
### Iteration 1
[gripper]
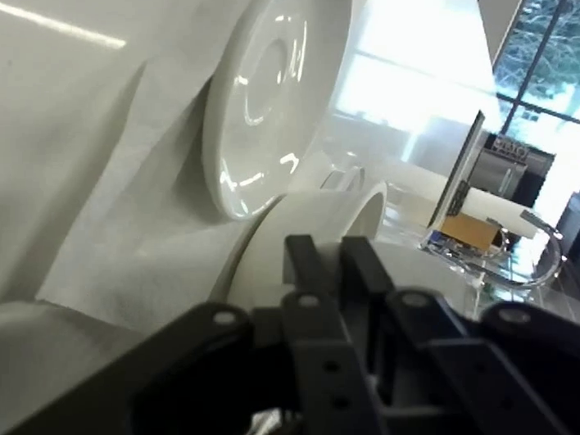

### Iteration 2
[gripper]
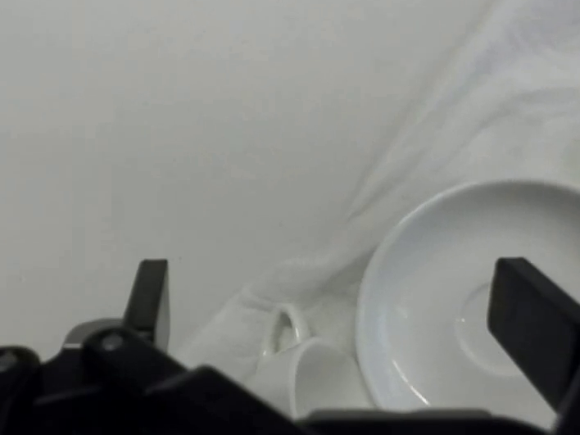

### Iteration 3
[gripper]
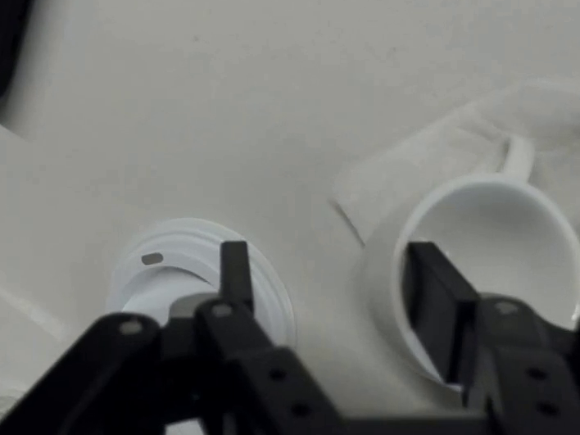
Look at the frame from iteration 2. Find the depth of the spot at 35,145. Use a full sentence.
The z-distance from the camera to the spot at 35,145 is 27.0 centimetres.

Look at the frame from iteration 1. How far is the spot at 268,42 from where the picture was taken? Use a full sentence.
Seen from the camera, the spot at 268,42 lies at a depth of 23.8 centimetres.

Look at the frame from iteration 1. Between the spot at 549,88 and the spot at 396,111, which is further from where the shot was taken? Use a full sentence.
Of the spot at 396,111 and the spot at 549,88, the one with the larger depth is the spot at 549,88.

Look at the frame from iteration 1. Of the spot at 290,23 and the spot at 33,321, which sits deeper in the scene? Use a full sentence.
From the camera's viewpoint, the farther of the spot at 290,23 and the spot at 33,321 is the spot at 290,23.

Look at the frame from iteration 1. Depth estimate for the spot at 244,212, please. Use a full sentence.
The range from the camera to the spot at 244,212 is 26.9 centimetres.

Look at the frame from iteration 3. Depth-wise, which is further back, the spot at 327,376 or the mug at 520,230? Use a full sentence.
Seen from the camera, of the spot at 327,376 and the mug at 520,230 the further one is the spot at 327,376.

